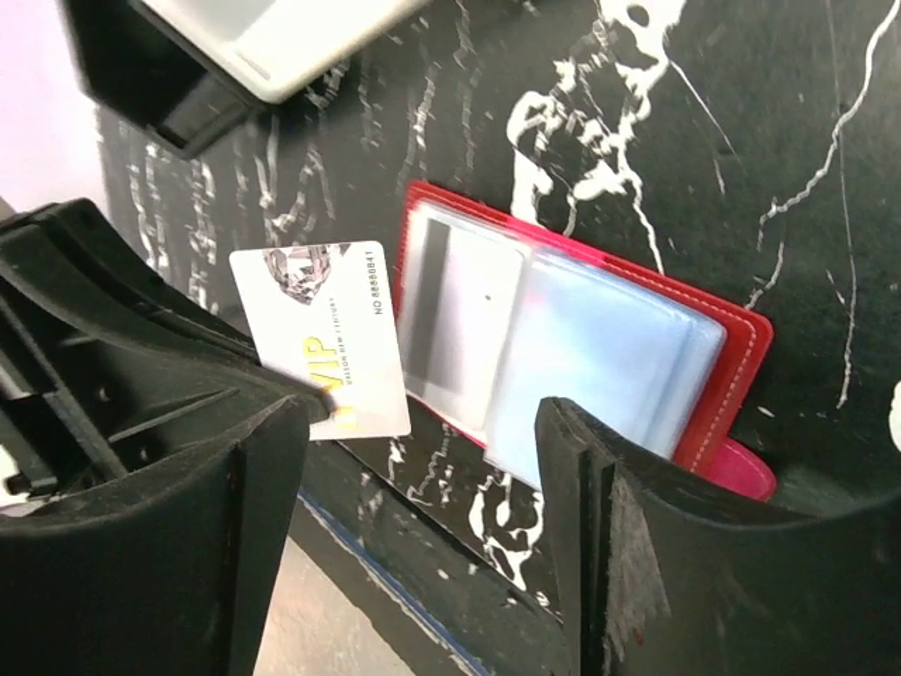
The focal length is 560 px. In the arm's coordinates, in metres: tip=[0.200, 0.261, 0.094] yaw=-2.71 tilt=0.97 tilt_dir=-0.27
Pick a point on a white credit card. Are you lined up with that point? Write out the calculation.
White credit card: pixel (317, 302)
Going straight down, the gripper lands at: (574, 348)
Error right in the picture ≈ -0.068 m
Error up in the picture ≈ 0.014 m
Picture right, in the arm's axes = (cos(yaw), sin(yaw)) = (cos(-2.71), sin(-2.71)) = (-0.908, -0.418)
Picture up, in the arm's axes = (-sin(yaw), cos(yaw)) = (0.418, -0.908)
Move = error right × picture right + error up × picture up = -0.068 × (-0.908, -0.418) + 0.014 × (0.418, -0.908) = (0.068, 0.016) m
Target = tip + move = (0.200, 0.261) + (0.068, 0.016) = (0.268, 0.277) m
Distance to move = √(0.068² + 0.016²) = 0.070 m
Lined up (within 0.02 m)? 0.070 ≥ 0.02, so no
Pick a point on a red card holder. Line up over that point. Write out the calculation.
Red card holder: pixel (749, 330)
Going straight down, the gripper lands at: (574, 348)
Error right in the picture ≈ 0.054 m
Error up in the picture ≈ 0.017 m
Picture right, in the arm's axes = (cos(yaw), sin(yaw)) = (cos(-2.71), sin(-2.71)) = (-0.908, -0.418)
Picture up, in the arm's axes = (-sin(yaw), cos(yaw)) = (0.418, -0.908)
Move = error right × picture right + error up × picture up = 0.054 × (-0.908, -0.418) + 0.017 × (0.418, -0.908) = (-0.042, -0.038) m
Target = tip + move = (0.200, 0.261) + (-0.042, -0.038) = (0.158, 0.223) m
Distance to move = √((-0.042)² + (-0.038)²) = 0.057 m
Lined up to begin with (within 0.02 m)? 0.057 ≥ 0.02, so no
